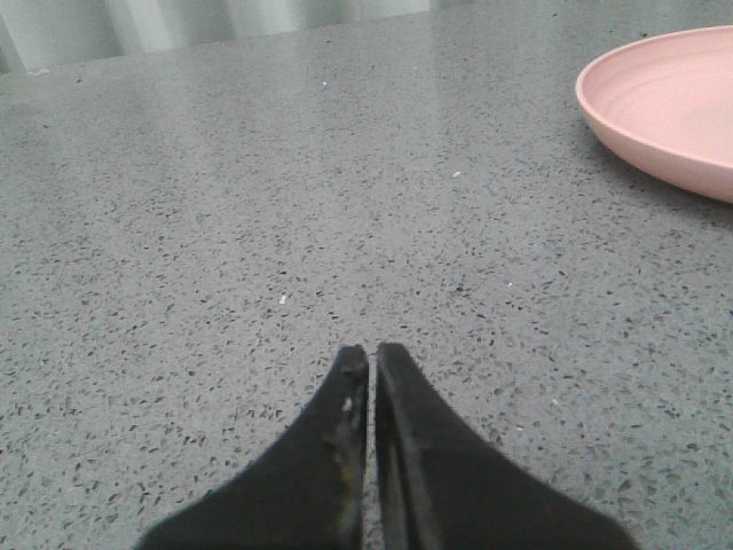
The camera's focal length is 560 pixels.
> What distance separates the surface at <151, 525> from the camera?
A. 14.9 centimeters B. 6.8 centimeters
A
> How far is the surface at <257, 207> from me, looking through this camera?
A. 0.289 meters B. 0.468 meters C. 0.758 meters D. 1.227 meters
A
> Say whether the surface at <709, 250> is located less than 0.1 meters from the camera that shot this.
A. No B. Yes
A
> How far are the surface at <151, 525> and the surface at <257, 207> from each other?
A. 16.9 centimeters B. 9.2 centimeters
A
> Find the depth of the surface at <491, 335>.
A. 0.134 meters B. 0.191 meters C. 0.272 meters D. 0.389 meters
B
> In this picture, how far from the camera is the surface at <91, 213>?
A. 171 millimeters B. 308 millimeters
B
